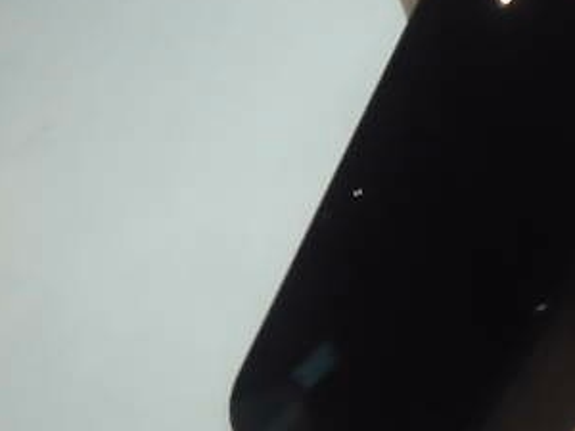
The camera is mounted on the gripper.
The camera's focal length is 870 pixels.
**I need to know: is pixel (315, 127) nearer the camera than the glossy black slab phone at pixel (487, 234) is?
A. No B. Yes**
A

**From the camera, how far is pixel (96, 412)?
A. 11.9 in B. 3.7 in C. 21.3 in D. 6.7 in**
A

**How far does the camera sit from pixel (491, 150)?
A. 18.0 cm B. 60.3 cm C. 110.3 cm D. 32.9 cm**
A

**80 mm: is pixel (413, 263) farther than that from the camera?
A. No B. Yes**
B

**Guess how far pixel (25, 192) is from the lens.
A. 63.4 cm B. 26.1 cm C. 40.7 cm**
C

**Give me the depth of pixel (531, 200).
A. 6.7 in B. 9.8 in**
A

